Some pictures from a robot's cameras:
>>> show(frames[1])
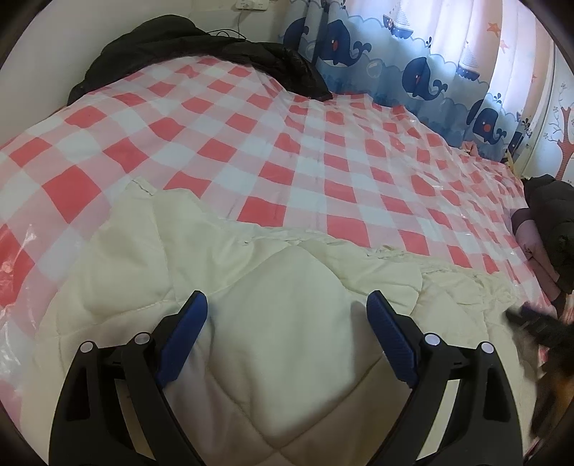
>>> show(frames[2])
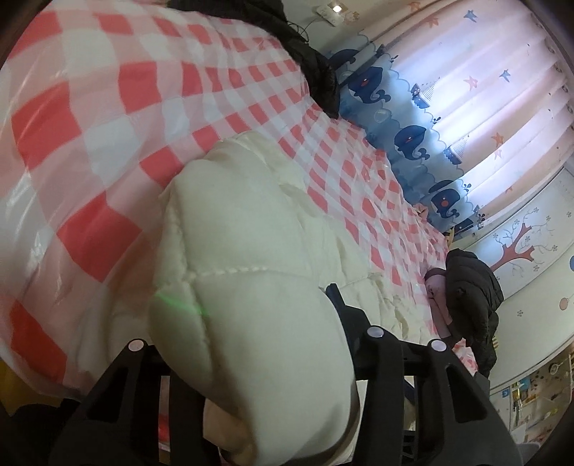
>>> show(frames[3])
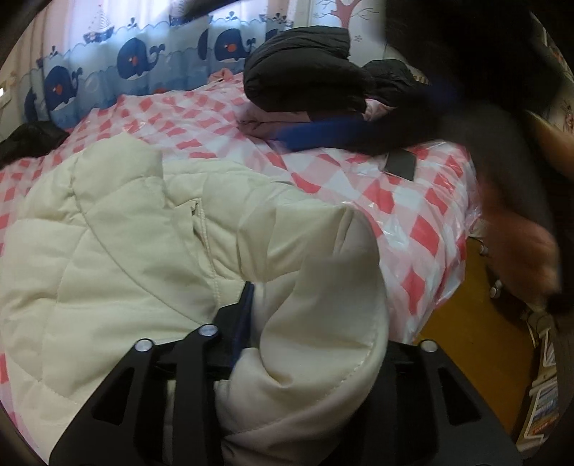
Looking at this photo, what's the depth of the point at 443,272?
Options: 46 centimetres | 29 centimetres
29 centimetres

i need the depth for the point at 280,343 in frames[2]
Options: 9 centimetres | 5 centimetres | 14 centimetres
5 centimetres

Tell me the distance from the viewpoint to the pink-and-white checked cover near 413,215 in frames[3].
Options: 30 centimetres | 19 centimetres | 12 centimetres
30 centimetres

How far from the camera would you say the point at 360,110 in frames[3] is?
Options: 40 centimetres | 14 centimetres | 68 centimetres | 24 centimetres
40 centimetres

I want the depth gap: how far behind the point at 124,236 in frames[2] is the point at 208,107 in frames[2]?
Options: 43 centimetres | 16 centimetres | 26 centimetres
16 centimetres

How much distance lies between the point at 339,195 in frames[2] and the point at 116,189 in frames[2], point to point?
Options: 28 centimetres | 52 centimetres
52 centimetres

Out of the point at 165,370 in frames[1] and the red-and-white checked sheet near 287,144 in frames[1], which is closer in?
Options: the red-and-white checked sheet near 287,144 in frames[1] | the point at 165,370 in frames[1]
the point at 165,370 in frames[1]

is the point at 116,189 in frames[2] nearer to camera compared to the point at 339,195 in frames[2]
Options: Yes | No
Yes

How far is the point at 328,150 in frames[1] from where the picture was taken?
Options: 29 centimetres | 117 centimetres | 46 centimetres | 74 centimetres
46 centimetres

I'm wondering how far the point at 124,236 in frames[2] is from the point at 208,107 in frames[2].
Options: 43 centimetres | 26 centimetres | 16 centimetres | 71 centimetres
26 centimetres

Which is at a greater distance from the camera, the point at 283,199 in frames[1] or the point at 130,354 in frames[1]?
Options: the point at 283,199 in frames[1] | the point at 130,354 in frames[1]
the point at 283,199 in frames[1]

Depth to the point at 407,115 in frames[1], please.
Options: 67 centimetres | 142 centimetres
67 centimetres

